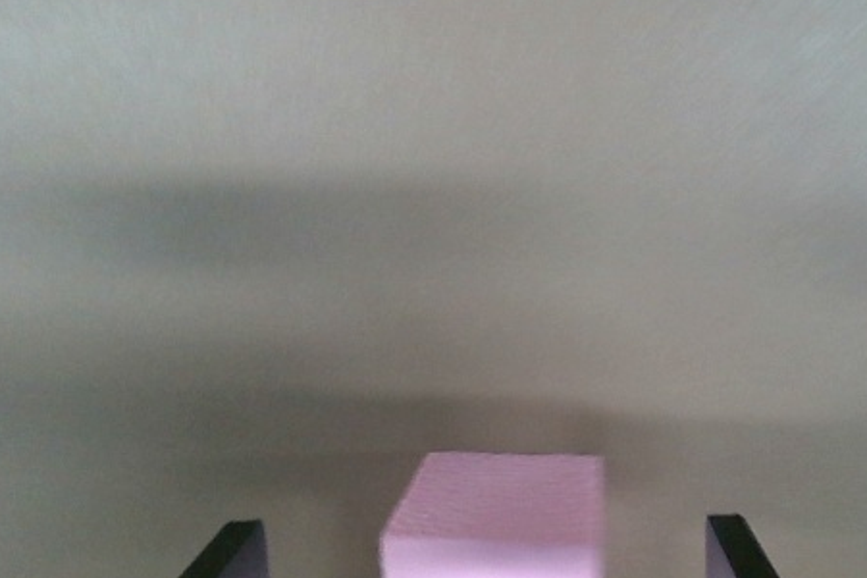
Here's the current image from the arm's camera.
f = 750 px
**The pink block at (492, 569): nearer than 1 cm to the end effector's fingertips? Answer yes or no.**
No.

